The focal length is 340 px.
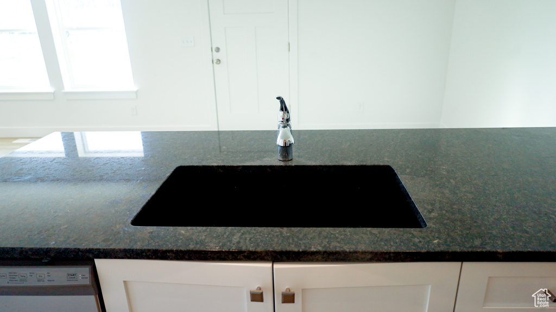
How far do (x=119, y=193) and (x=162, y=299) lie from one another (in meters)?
0.30

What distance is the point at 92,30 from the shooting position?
3.93 m

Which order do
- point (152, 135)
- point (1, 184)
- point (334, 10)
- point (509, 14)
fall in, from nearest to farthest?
point (1, 184)
point (152, 135)
point (509, 14)
point (334, 10)

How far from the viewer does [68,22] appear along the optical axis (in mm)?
3918

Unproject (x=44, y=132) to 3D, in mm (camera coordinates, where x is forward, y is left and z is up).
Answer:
(4191, 2852, 292)

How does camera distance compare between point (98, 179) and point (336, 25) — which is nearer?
point (98, 179)

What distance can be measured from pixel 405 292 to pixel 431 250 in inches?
5.1

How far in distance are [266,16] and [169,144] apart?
9.24 feet

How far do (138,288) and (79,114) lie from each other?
4.09 meters

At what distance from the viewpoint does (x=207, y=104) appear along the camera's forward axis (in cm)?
404

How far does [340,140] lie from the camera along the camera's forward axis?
1.31m

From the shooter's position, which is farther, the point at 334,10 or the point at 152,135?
the point at 334,10

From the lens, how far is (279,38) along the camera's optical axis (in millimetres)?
3764

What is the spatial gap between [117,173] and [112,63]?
140 inches

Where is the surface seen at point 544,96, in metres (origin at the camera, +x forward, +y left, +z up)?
(2.40, -1.86, 0.42)

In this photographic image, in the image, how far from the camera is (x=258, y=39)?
3.77 meters

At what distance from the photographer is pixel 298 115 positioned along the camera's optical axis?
4059mm

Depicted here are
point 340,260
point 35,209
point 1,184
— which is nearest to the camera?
point 340,260

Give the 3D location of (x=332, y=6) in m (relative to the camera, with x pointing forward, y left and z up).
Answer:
(3.66, -0.58, 1.60)

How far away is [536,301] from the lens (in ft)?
2.31

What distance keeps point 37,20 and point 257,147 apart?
3.86m

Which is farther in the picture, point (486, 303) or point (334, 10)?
point (334, 10)

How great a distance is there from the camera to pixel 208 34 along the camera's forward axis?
3.77 metres
